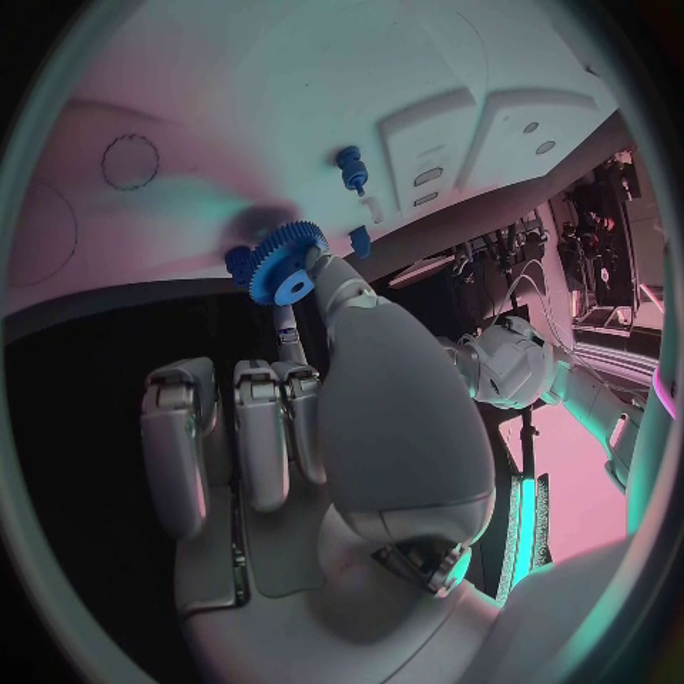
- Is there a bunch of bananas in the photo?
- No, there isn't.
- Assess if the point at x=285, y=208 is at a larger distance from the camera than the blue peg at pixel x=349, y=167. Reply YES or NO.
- YES
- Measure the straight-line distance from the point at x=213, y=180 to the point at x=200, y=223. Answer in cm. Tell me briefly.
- Somewhere around 2.8cm.
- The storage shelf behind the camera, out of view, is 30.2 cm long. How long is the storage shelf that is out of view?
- The storage shelf is 30.2 cm long.
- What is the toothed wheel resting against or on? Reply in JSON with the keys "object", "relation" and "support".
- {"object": "blue gear", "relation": "on", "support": "white surface"}
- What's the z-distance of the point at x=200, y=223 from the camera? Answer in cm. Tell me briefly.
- Approximately 8.3cm.
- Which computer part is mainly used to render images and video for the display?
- The graphics card (GPU)
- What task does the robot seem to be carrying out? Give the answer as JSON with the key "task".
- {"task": "handling a blue gear with the robot hand"}
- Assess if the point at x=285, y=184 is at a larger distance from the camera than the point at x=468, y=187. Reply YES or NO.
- NO
